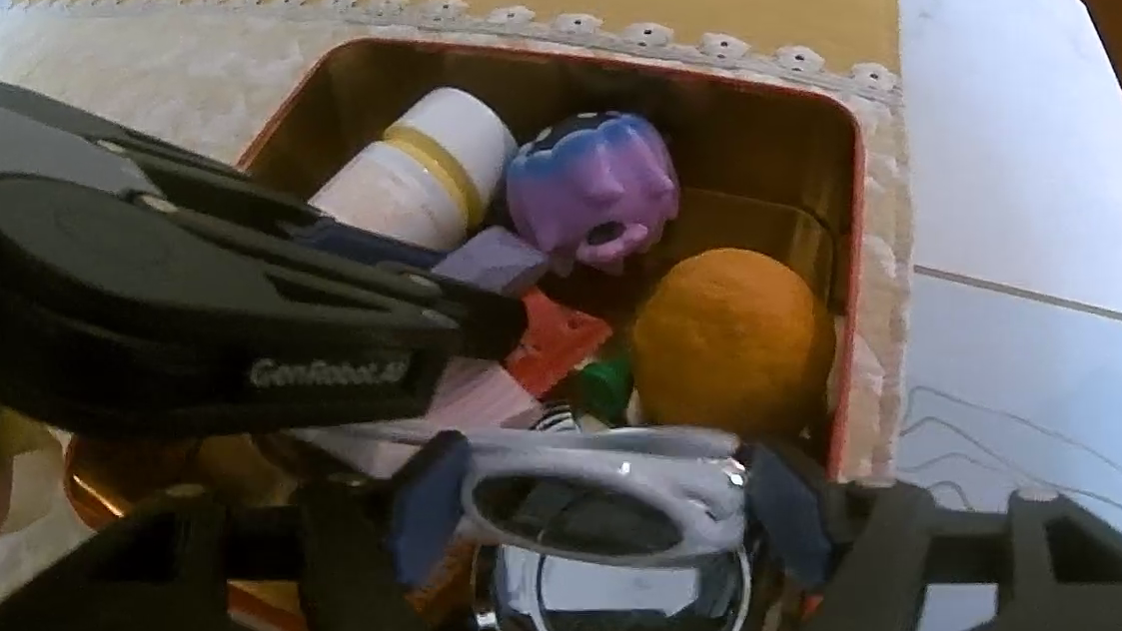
object width the purple toy at 589,191 (metres): 0.050
which nearer the purple toy at 589,191 vs the orange ball: orange ball
Distance (the orange ball at 733,343, the purple toy at 589,191) (metres): 0.064
